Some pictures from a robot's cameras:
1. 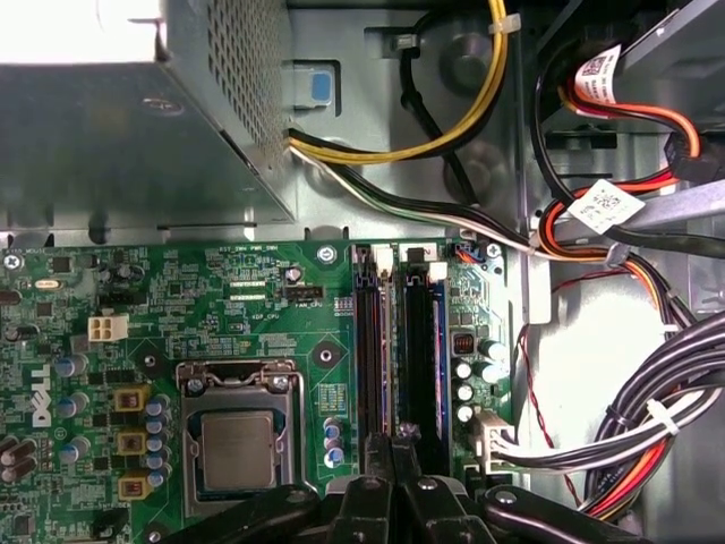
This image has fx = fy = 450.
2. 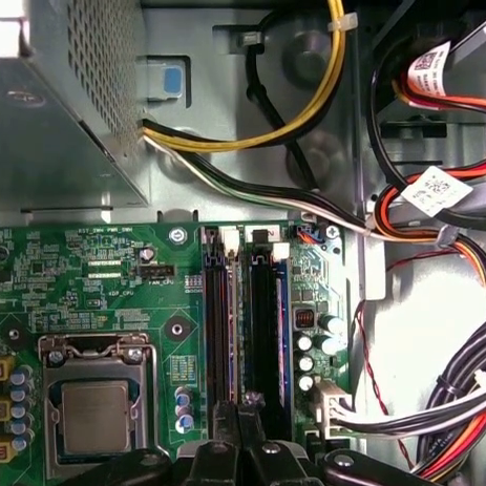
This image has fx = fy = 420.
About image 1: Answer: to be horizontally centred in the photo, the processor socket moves right.
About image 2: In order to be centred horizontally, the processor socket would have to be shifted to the right.
